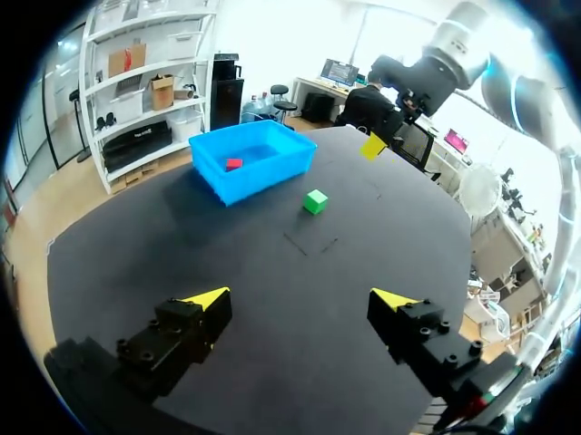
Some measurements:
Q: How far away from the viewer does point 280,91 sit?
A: 200 centimeters
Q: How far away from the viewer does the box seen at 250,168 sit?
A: 29 centimeters
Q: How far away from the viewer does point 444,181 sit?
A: 218 centimeters
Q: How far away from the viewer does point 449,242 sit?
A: 40 centimeters
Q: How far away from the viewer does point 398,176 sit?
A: 57 centimeters
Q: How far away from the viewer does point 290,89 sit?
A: 226 centimeters
